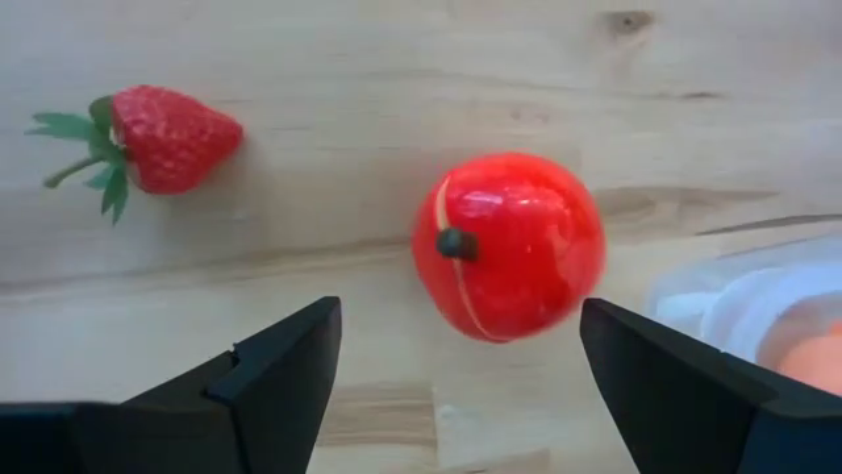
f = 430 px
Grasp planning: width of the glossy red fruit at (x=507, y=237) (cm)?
I'd say 5.8 centimetres.

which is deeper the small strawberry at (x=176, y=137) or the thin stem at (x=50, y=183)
The thin stem is farther.

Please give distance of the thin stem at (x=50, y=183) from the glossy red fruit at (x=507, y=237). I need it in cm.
That's roughly 15.0 centimetres.

